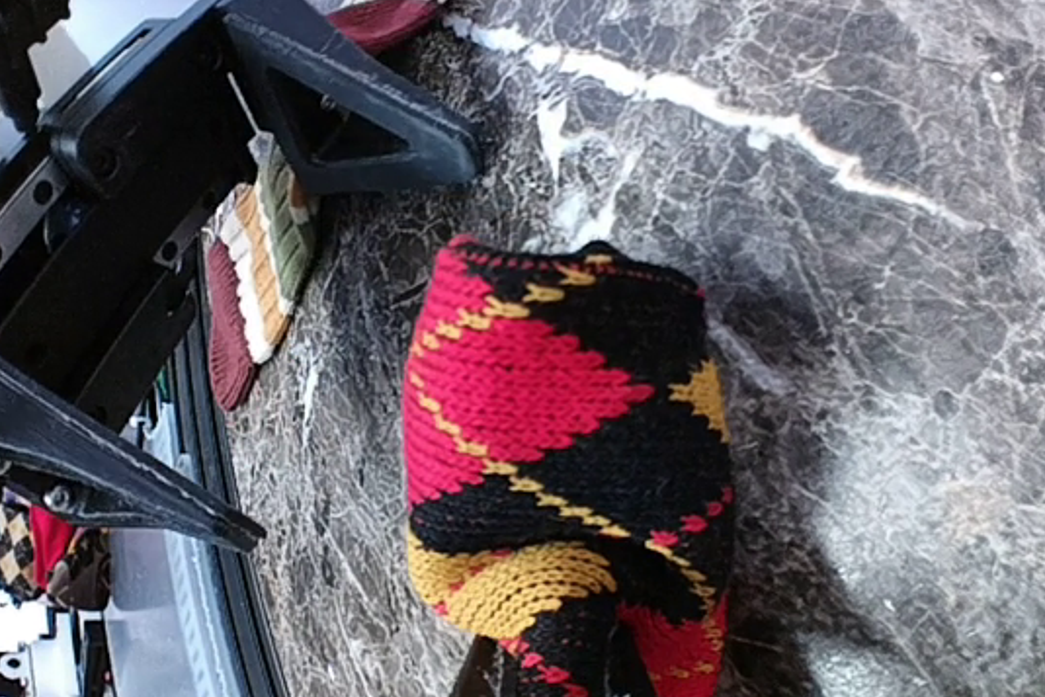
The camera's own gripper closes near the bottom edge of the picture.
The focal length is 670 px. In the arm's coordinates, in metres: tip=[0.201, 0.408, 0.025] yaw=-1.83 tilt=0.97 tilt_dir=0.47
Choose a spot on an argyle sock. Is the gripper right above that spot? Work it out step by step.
Argyle sock: at (565, 434)
Going straight down, the gripper lands at: (628, 644)
Error right in the image ~ 0.021 m (measured parallel to the ground, though from here the point appears left of the landing spot)
Error up in the image ~ 0.034 m
Image right, in the arm's axes = (cos(yaw), sin(yaw)) = (cos(-1.83), sin(-1.83)) = (-0.256, -0.967)
Image up, in the arm's axes = (-sin(yaw), cos(yaw)) = (0.967, -0.256)
Move = error right * image right + error up * image up = 0.021 * (-0.256, -0.967) + 0.034 * (0.967, -0.256) = (0.028, -0.029) m
Goal = tip + move = (0.201, 0.408) + (0.028, -0.029) = (0.229, 0.379) m
Length of the move = sqrt(0.028**2 + (-0.029)**2) = 0.040 m
Lined up (within 0.02 m)? 0.040 >= 0.02, so no
